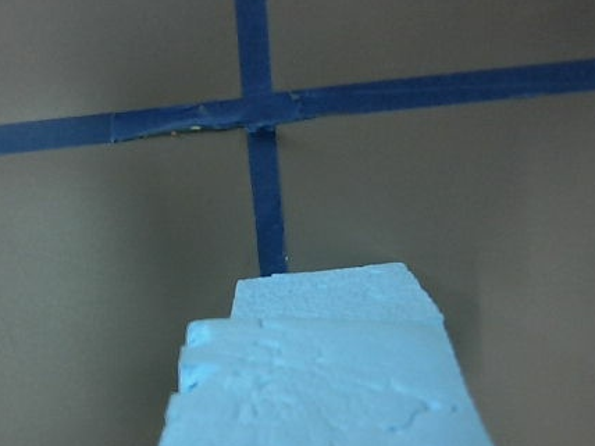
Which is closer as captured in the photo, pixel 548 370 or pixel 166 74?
pixel 166 74

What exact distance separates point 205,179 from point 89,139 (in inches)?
1.61

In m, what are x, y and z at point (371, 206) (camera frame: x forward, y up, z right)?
(0.223, 0.006, 0.025)

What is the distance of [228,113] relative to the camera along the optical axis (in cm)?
21.6

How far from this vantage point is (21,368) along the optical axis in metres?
0.232

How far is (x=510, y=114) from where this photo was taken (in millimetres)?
219

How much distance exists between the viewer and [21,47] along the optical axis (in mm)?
210

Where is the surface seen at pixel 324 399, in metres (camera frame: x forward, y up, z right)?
(0.127, -0.035, 0.005)

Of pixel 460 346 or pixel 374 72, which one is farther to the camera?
pixel 460 346

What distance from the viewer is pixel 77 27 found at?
0.209 metres

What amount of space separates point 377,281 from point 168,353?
81 millimetres

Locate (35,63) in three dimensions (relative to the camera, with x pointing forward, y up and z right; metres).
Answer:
(0.211, 0.052, -0.086)

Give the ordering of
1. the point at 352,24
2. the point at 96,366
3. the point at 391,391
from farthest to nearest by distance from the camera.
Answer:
the point at 96,366, the point at 352,24, the point at 391,391

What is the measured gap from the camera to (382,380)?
134mm

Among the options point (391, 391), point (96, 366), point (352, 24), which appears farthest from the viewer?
point (96, 366)

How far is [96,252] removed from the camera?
224 millimetres

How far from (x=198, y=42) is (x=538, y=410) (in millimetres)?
180

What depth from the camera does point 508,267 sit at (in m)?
0.229

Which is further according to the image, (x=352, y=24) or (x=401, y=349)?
(x=352, y=24)

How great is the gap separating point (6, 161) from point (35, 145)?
0.012 m

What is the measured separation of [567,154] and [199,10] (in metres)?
0.130

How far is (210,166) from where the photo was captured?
0.219 meters

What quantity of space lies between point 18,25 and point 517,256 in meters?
0.184
